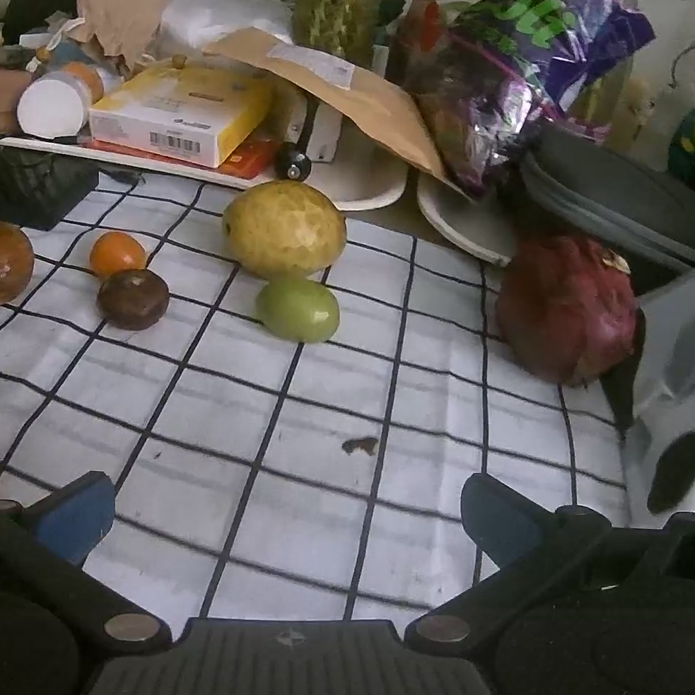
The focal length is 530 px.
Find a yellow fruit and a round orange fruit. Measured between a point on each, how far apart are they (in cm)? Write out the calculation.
Yellow fruit: pixel (282, 228), depth ≈ 24.9 cm
Round orange fruit: pixel (117, 250), depth ≈ 25.2 cm
Gap in the image plane ≈ 8.3 cm
Depth gap = 25.2 − 24.9 = 0.3 cm
Total distance = √(gap in the image plane² + depth gap²) = √(8.3² + 0.3²) = 8.3 cm
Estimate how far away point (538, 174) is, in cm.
28.8
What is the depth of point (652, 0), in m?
0.60
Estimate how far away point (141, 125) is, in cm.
33.5
